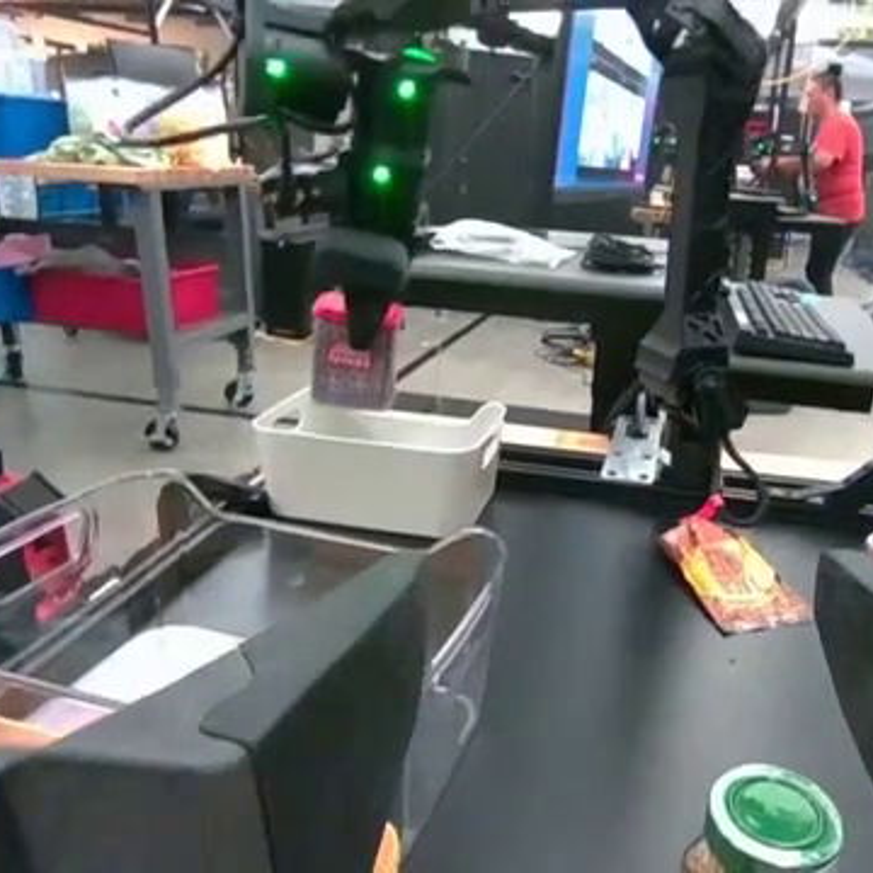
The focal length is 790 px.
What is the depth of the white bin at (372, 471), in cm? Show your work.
Physical span ≈ 19.5 cm
Edge pixels: (261, 457), (495, 472)
Span in pixels = √((495 - 261)² + (472 - 457)²) = 234 px
Distance = focal length · physical span / span in pixels = 790 · 19.5 / 234 = 65.8 cm
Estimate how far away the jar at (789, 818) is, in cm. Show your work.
Physical span ≈ 4.5 cm
Edge pixels: (706, 818), (840, 818)
Span in pixels = 840 - 706 = 134 px
Distance = focal length · physical span / span in pixels = 790 · 4.5 / 134 = 26.5 cm
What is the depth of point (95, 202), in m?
3.629
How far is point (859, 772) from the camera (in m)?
0.434
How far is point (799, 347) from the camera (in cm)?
104.9
